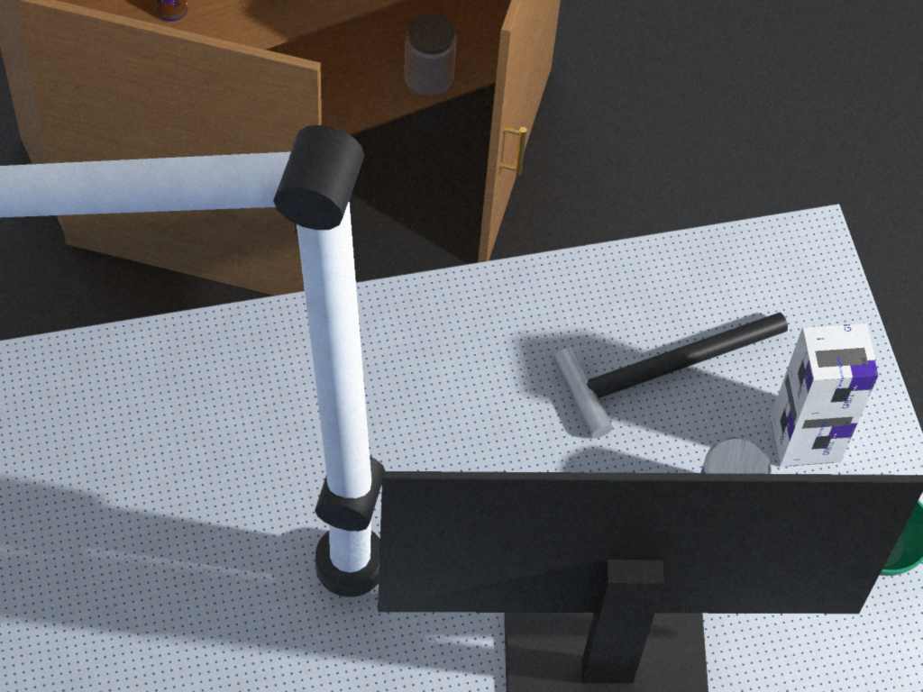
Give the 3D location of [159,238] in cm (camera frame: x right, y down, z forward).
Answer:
(-48.8, -17.4, 352.4)

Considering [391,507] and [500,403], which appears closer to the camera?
[391,507]

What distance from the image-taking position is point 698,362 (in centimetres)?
256.8

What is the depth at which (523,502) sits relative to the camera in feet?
6.654

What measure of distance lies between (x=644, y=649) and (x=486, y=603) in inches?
9.51

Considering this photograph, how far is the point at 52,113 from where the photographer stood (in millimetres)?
3289

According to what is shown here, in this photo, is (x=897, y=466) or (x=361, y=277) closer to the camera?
(x=897, y=466)

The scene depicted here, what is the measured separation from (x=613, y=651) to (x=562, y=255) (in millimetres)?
565

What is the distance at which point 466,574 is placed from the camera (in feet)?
7.118

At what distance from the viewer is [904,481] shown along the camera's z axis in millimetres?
2004

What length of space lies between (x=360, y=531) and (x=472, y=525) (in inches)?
10.28

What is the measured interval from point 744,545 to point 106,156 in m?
1.561

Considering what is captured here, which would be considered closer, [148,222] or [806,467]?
[806,467]

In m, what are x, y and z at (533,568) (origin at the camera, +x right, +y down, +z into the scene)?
(0.071, 0.220, 2.159)

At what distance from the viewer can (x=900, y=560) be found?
2455 millimetres

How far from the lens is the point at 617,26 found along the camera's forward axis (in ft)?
12.807

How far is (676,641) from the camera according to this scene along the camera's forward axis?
2391 millimetres
